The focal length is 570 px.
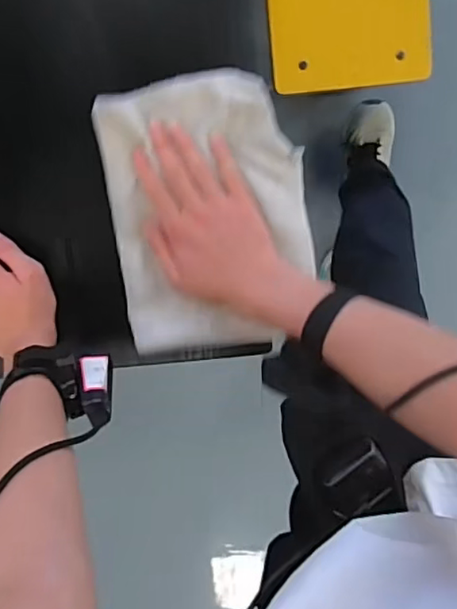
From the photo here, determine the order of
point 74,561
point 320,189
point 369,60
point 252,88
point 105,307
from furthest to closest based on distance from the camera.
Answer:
point 320,189
point 369,60
point 105,307
point 252,88
point 74,561

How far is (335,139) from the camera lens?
1.202m

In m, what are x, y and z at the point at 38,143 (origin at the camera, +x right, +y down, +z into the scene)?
(-0.185, -0.157, 0.531)

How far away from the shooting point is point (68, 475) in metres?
0.416

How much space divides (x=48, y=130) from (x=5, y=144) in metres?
0.046

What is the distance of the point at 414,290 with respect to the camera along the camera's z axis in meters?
0.887

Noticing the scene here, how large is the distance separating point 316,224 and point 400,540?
0.953m

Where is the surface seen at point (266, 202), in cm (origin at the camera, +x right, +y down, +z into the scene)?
(3.6, -9.9, 53.5)

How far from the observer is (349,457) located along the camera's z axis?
1.657ft

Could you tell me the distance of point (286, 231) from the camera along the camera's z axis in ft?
1.790

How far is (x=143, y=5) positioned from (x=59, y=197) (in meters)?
0.200

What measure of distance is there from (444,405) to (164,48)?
1.283ft

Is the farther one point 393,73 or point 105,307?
point 393,73

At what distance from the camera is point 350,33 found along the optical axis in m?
0.809

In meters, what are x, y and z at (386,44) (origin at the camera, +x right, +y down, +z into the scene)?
(0.237, -0.389, 0.808)

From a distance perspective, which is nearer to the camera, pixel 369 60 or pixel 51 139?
pixel 51 139

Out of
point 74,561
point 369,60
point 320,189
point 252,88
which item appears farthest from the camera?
point 320,189

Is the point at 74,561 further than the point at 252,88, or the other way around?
the point at 252,88

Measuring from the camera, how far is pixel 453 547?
0.414 meters

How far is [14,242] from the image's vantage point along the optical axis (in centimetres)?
54.0

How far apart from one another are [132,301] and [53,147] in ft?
0.550

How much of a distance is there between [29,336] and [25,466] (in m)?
0.165

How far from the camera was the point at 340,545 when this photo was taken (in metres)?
0.377
